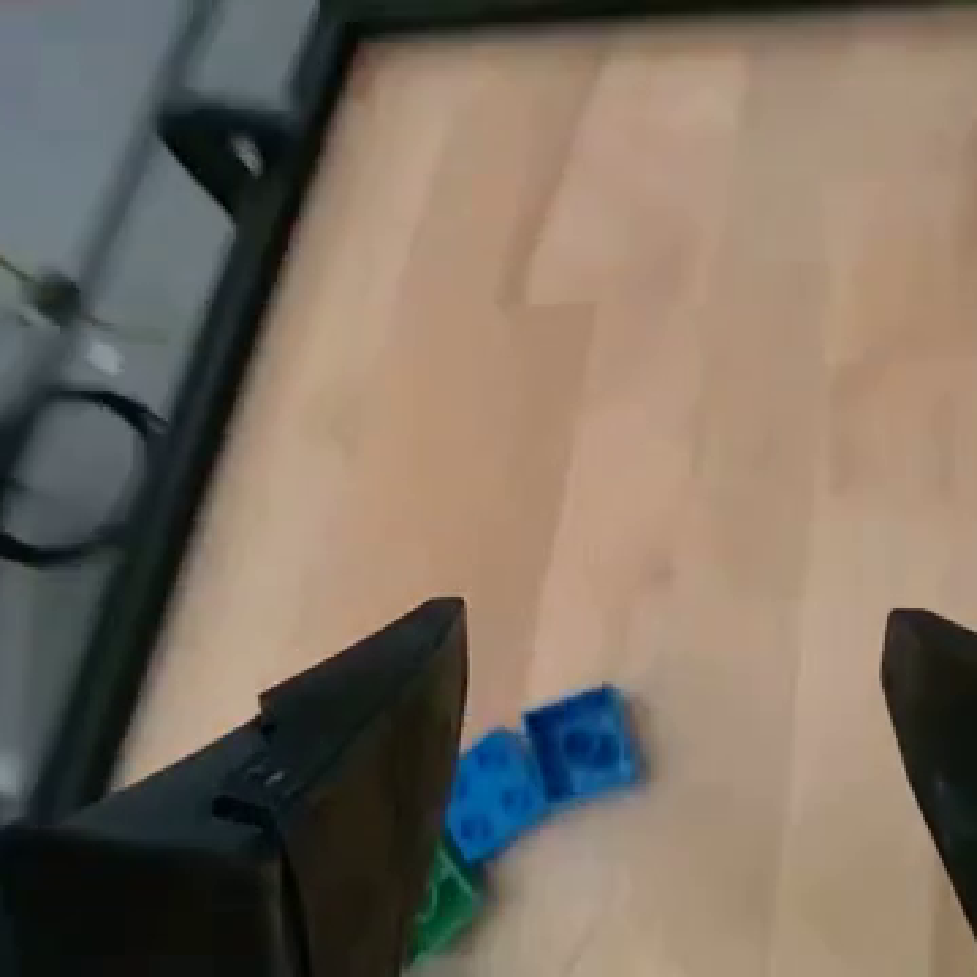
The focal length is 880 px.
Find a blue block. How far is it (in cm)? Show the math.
Location: (582, 734)
Endpoints: (569, 699), (601, 794)
Span in the image = sqrt((601 - 569)^2 + (794 - 699)^2) = 100 px
Actual span: about 3.2 cm
Distance from the camera = focal length * actual span / span in the image = 880 * 3.2 / 100 = 28.2 cm
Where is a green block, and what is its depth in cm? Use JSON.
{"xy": [449, 910], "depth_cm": 27.6}
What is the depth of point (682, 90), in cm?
39.5
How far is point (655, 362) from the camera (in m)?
0.35
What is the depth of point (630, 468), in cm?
33.6
